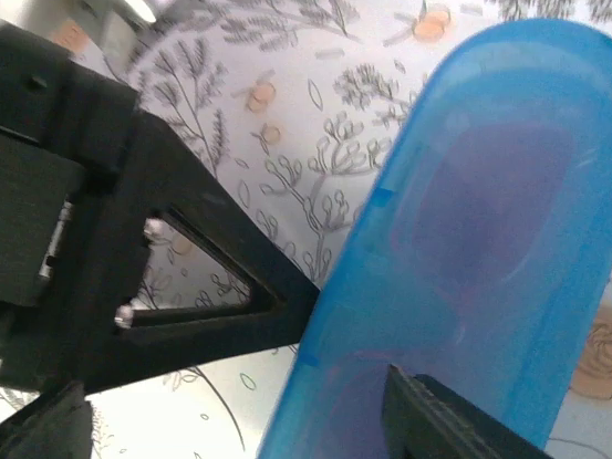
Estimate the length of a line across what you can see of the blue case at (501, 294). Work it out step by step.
Real size ≈ 6.2 cm
Opposite edges: (350, 236), (589, 328)
Apparent size = √((589 - 350)² + (328 - 236)²) = 256 px
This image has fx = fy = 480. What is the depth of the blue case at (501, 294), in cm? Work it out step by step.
Depth = focal length · real size / apparent size = 480 · 6.2 / 256 = 11.6 cm
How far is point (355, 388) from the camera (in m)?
0.123
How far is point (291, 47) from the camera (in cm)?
19.6
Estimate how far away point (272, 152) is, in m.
0.185
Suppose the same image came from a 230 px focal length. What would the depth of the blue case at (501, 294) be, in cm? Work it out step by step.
Depth = focal length · real size / apparent size = 230 · 6.2 / 256 = 5.6 cm
